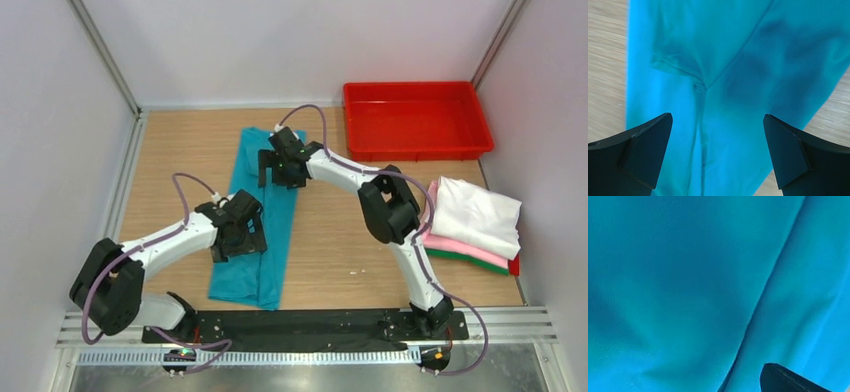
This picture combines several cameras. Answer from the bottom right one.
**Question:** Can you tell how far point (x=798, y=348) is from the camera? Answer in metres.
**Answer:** 0.186 metres.

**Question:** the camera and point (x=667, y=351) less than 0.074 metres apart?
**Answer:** No.

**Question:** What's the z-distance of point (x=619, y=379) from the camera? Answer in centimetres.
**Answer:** 17.5 centimetres.

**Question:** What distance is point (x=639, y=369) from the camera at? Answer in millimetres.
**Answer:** 174 millimetres.

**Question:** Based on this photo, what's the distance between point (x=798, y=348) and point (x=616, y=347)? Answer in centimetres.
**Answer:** 9.3 centimetres.

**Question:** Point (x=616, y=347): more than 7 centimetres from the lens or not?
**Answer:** Yes.

